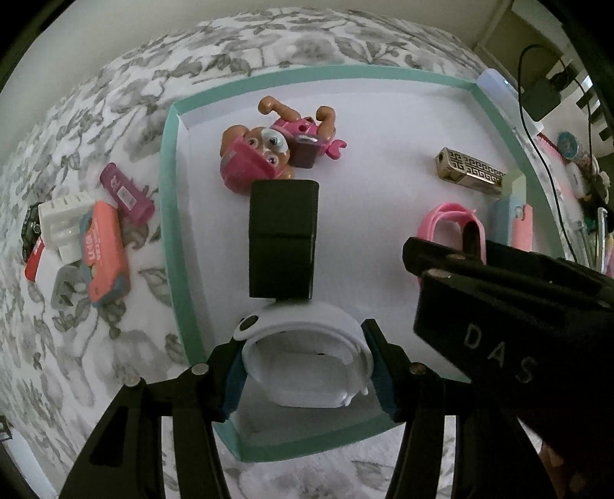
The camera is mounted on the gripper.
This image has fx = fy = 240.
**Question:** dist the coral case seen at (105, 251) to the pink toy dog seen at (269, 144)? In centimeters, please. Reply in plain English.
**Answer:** Straight line: 12.3 cm.

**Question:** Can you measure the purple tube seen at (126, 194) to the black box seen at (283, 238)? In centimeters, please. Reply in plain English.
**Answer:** Around 13.2 cm, point to point.

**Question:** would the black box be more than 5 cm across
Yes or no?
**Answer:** No

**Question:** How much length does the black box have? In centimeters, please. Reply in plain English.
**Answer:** It measures roughly 5.1 cm.

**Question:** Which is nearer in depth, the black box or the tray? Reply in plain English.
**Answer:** The nearer one is the black box.

